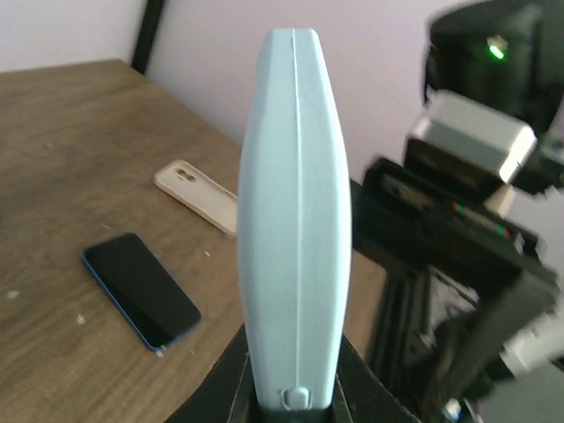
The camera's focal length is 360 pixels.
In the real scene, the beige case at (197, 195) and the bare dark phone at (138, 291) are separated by 7.9 inches, point to point.
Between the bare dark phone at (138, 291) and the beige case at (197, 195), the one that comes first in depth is the bare dark phone.
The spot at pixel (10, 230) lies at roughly 15.4 inches from the camera.
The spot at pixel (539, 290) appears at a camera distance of 6.5 inches.
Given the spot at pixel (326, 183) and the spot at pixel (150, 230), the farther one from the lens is the spot at pixel (150, 230).
